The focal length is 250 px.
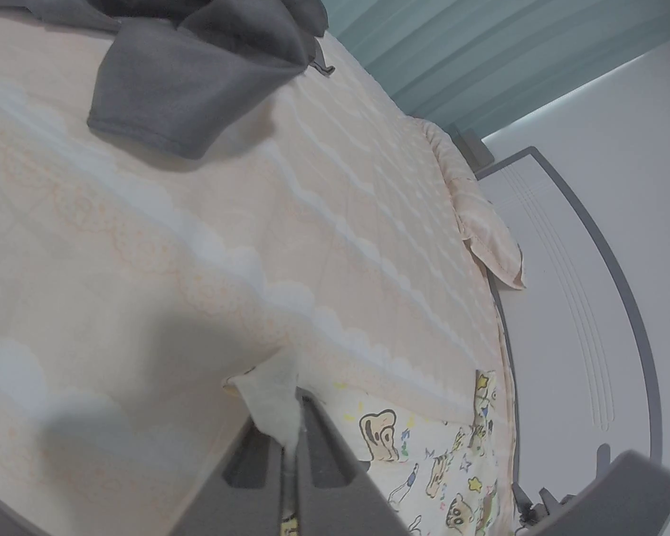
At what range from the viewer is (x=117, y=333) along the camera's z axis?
56 mm

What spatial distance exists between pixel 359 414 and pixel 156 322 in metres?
0.11

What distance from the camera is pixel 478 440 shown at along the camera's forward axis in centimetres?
26.0

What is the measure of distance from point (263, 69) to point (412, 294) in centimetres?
21.4

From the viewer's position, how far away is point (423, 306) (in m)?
0.25

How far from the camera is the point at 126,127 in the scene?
6.6 centimetres

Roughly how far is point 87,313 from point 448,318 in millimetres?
348

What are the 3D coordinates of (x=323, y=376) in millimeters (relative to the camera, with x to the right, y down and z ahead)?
(-4, 53, 115)

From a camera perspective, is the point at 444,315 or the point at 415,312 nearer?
the point at 415,312

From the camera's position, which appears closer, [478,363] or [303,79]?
[303,79]

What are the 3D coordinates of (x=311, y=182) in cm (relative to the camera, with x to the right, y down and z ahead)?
(-1.5, -6.1, 16.9)

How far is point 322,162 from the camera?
19.4 centimetres

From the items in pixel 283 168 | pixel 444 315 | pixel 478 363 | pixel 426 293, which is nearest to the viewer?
pixel 283 168

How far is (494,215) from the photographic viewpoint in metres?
0.67

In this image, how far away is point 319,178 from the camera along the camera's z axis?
0.589 ft

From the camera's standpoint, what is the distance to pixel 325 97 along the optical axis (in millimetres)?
270

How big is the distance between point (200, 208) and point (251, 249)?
30 millimetres

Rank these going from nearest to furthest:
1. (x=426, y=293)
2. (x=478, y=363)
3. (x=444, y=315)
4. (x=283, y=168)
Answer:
(x=283, y=168) → (x=426, y=293) → (x=444, y=315) → (x=478, y=363)

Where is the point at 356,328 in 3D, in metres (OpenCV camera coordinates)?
(0.014, 0.037, 0.152)

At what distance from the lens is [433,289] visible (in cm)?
29.6

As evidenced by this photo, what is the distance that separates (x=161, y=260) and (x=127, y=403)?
0.05 meters

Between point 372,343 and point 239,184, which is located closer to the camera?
point 239,184

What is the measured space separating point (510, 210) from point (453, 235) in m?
0.63
